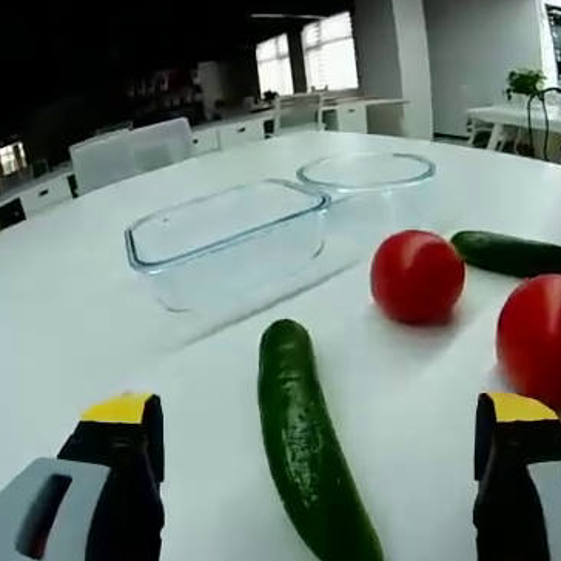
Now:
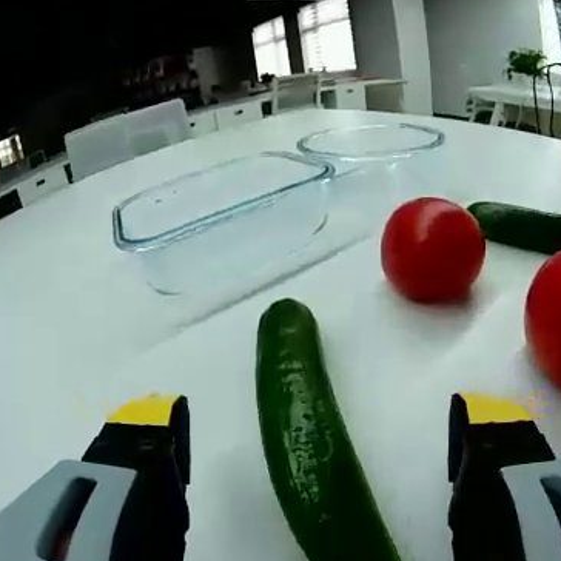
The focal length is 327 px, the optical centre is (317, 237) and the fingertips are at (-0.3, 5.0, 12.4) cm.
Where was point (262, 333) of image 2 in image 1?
[264, 349]
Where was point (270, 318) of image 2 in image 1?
[270, 335]
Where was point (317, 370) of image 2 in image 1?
[311, 379]
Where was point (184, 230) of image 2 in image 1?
[193, 255]
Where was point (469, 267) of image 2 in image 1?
[449, 292]
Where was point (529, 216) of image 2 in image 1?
[510, 244]
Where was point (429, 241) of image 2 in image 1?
[413, 269]
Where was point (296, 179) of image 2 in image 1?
[296, 209]
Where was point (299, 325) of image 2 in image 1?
[296, 342]
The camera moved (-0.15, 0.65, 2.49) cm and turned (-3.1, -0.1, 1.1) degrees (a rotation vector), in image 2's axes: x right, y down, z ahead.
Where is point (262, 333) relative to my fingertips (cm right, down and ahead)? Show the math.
Match in image 1: (264, 349)
Lens distortion: small
With the camera's turn undone = (264, 349) rotated by (3.1, 0.1, -1.1) degrees = (267, 331)
Shift in x = 267 − 262 = 5 px, too small to triangulate
Estimated depth ≈ 15.4 cm
Right of the camera ≈ -2.7 cm
Down from the camera ≈ 4.7 cm
From the fingertips = (right, down, depth) − fingertips = (-2.7, 4.7, 15.4) − (-0.3, 5.0, 12.4) = (-2.4, -0.3, 3.0) cm
Would the fingertips close on that exact spot? no
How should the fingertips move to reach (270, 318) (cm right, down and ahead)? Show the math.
Match in image 1: (270, 335)
Lens distortion: small
With the camera's turn undone = (270, 335) rotated by (3.1, 0.1, -1.1) degrees = (273, 317)
Shift in x = 273 − 270 = 3 px, too small to triangulate
Estimated depth ≈ 16.0 cm
Right of the camera = (x − centre x) × depth ÷ focal length = (270 − 317) × 16.0 ÷ 327 = -2.3 cm
Down from the camera = (y − centre y) × depth ÷ focal length = (318 − 237) × 16.0 ÷ 327 = 4.0 cm
From the fingertips = (right, down, depth) − fingertips = (-2.3, 4.0, 16.0) − (-0.3, 5.0, 12.4) = (-2.0, -1.0, 3.6) cm
Would the fingertips close on that exact spot? no
